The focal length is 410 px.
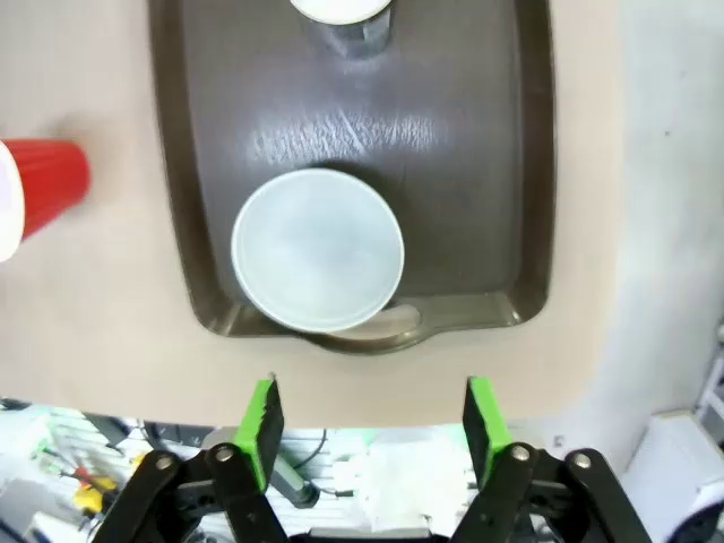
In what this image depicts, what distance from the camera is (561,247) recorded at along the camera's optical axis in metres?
0.313

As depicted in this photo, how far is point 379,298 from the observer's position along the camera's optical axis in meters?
0.280

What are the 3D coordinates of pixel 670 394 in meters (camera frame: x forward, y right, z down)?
(1.499, 1.415, 0.531)

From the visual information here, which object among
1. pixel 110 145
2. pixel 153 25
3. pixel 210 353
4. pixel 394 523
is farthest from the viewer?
pixel 394 523

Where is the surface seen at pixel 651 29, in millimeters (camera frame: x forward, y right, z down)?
(953, 956, -845)

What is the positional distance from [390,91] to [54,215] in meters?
0.285

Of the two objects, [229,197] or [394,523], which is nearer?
[229,197]

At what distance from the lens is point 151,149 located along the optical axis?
29.2cm

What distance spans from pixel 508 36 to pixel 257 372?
35.6 centimetres

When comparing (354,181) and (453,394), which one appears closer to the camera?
(354,181)

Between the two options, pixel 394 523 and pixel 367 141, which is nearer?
pixel 367 141

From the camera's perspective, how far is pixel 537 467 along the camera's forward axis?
0.091m

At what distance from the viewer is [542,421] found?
154.1cm

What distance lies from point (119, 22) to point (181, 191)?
0.541ft

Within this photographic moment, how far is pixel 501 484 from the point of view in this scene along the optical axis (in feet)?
0.277

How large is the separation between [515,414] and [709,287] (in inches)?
62.02

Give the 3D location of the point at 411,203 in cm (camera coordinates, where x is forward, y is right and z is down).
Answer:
(30.1, 3.3, -5.8)

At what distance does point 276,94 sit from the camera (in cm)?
27.2

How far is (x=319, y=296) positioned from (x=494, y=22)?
0.801ft

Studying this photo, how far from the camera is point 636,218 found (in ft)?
3.975

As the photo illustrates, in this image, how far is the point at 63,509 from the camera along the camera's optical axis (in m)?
0.758

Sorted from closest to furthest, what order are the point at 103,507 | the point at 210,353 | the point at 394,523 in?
the point at 210,353
the point at 394,523
the point at 103,507

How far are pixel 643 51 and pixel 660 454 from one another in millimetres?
1707
